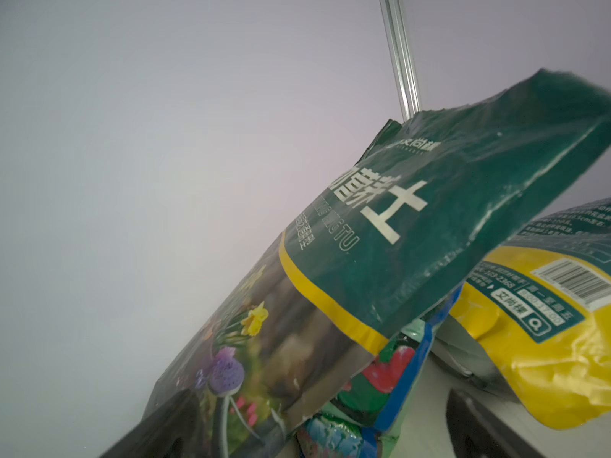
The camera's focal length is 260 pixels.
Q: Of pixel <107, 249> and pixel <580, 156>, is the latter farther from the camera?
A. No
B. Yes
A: A.
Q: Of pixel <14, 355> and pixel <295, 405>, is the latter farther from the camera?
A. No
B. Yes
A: A.
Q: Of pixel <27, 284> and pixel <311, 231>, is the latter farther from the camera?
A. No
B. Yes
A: A.
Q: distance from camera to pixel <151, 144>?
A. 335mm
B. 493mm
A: A.
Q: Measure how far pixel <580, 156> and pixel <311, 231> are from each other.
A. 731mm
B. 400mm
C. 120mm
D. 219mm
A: C.
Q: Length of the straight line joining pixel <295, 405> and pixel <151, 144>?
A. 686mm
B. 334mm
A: B.
